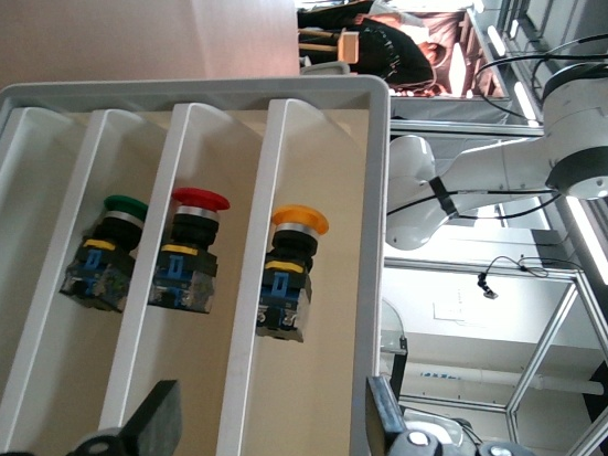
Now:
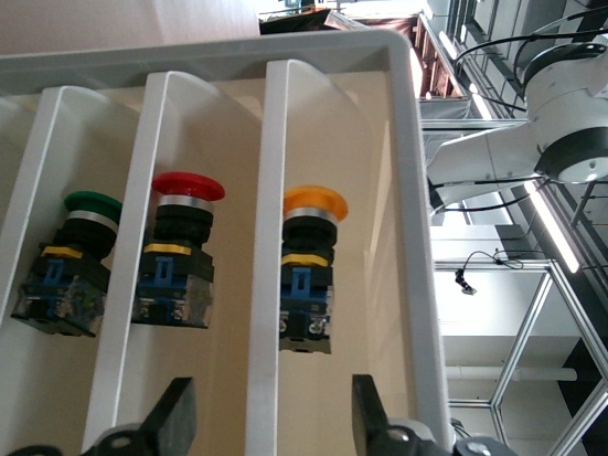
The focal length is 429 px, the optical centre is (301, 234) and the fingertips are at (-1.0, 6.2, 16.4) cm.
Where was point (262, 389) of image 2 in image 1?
[239, 364]
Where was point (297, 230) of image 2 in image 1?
[283, 241]
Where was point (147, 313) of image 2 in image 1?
[160, 298]
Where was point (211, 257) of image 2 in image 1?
[215, 257]
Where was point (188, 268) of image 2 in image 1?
[194, 266]
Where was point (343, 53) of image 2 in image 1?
[335, 94]
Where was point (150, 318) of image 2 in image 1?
[163, 302]
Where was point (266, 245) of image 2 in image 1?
[253, 253]
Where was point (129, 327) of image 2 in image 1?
[145, 308]
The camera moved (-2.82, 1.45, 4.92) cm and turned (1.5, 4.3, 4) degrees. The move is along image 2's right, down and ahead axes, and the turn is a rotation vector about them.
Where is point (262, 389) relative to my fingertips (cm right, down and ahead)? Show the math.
Match in image 1: (239, 364)
Lens distortion: small
Without the rotation = (239, 364) rotated by (-1.5, -4.3, -4) degrees = (215, 383)
Parallax in x = 215 − 262 = -47 px
Pixels from centre = 215 − 301 = -86 px
Depth = (focal length × move right − pixels from centre × move ahead) / parallax = (429 × (-2.82) − (-86) × 4.92) / (-47) = (-1209.78 − (-423.12)) / (-47) = -786.66 / (-47) = 16.7 cm
Right of the camera = (x − centre x) × depth / focal length = (262 − 301) × 16.7 / 429 = -1.5 cm
Down from the camera = (y − centre y) × depth / focal length = (389 − 234) × 16.7 / 429 = 6.0 cm
Offset = (right, down, depth) − fingertips = (-1.5, 6.0, 16.7) − (-1.0, 6.2, 16.4) = (-0.5, -0.2, 0.3) cm
Would the fingertips close on that exact spot? yes
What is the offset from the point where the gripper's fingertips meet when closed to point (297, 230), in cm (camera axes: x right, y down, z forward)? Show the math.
Match in image 1: (283, 241)
Lens distortion: small
Without the rotation = (283, 241) rotated by (-1.5, -4.3, -4) degrees = (252, 255)
Parallax in x = 252 − 297 = -45 px
Pixels from centre = 252 − 301 = -49 px
Depth = (focal length × move right − pixels from centre × move ahead) / parallax = (429 × (-2.82) − (-49) × 4.92) / (-45) = (-1209.78 − (-241.08)) / (-45) = -968.7 / (-45) = 21.5 cm
Right of the camera = (x − centre x) × depth / focal length = (297 − 301) × 21.5 / 429 = -0.2 cm
Down from the camera = (y − centre y) × depth / focal length = (230 − 234) × 21.5 / 429 = -0.2 cm
Offset = (right, down, depth) − fingertips = (-0.2, -0.2, 21.5) − (-1.0, 6.2, 16.4) = (0.8, -6.4, 5.1) cm
Would the fingertips close on that exact spot? no
